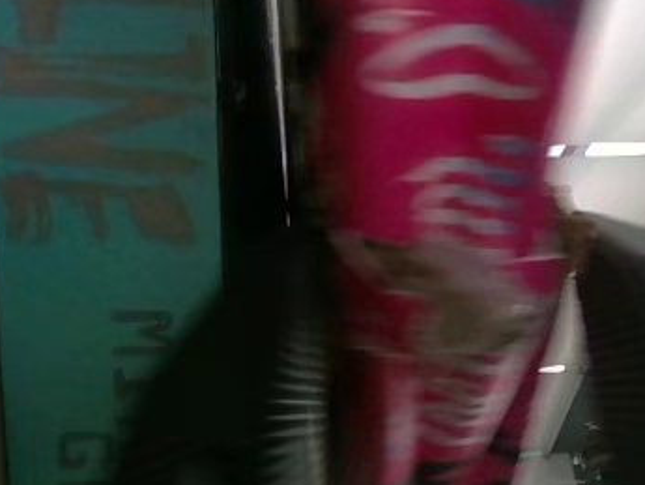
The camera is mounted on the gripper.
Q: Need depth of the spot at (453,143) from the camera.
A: The estimated depth of the spot at (453,143) from the camera is 0.075m.
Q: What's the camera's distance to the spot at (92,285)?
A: The spot at (92,285) lies at roughly 0.100m from the camera.
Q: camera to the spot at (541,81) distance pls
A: In camera coordinates, the spot at (541,81) has a depth of 0.073m.
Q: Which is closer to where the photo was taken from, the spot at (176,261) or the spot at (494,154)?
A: Of the spot at (176,261) and the spot at (494,154), the one in front from the camera's view is the spot at (494,154).
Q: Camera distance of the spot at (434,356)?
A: Along the camera's viewing axis, the spot at (434,356) is 0.090m out.
